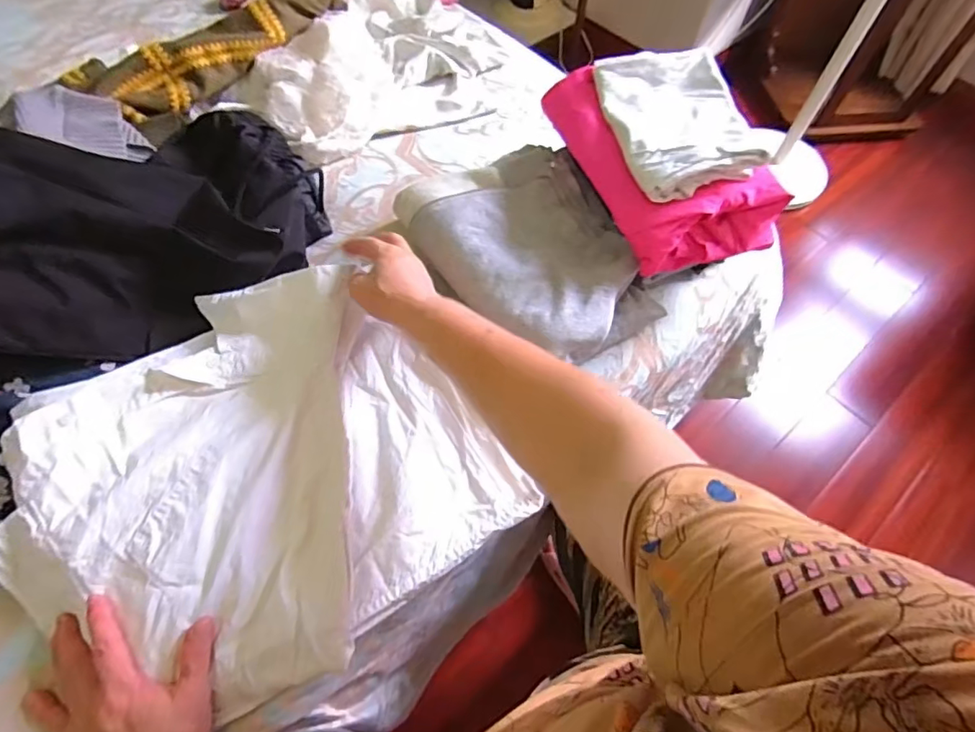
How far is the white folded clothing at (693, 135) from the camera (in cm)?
59.4
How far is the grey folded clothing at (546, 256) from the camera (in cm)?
62.7
